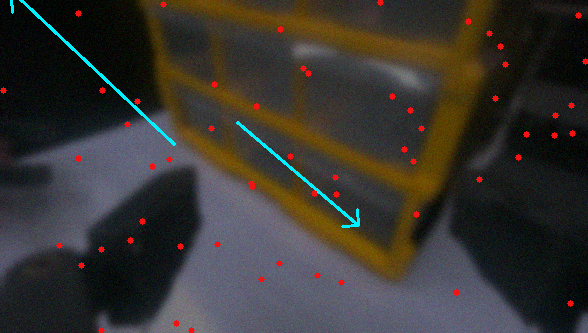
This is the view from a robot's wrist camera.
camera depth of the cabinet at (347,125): 0.246 m
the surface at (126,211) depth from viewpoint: 0.068 m
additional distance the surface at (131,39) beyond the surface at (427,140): 0.309 m
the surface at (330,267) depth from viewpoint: 0.304 m
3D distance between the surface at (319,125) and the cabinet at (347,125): 0.030 m
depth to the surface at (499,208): 0.073 m
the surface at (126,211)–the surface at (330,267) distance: 0.264 m
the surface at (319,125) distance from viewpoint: 0.268 m
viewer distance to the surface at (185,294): 0.279 m
